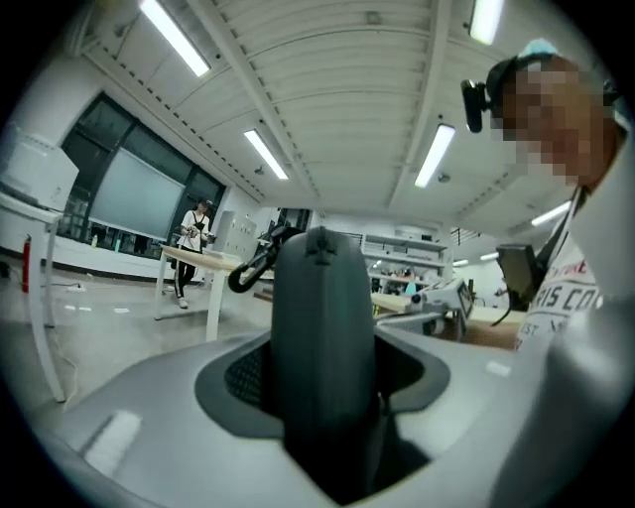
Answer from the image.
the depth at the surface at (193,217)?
1.818 metres
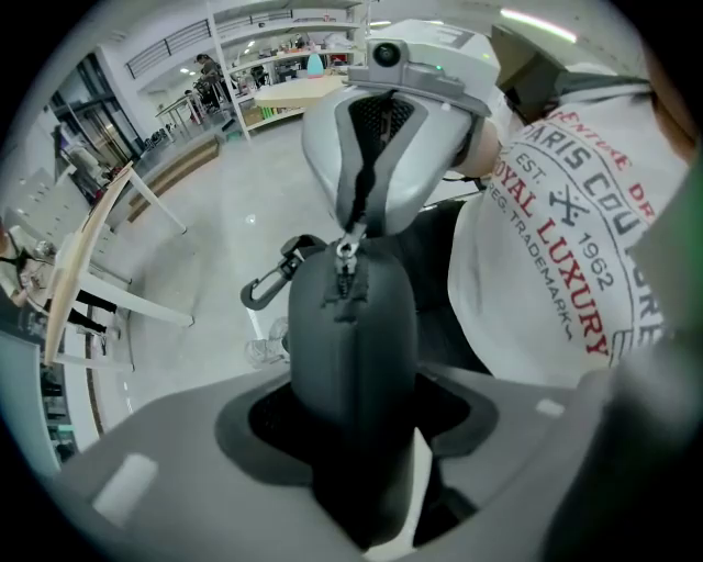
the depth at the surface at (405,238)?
0.419 metres
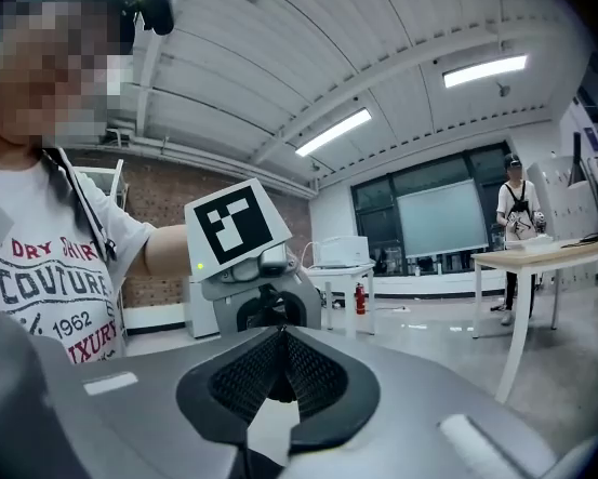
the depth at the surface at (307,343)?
0.082 metres
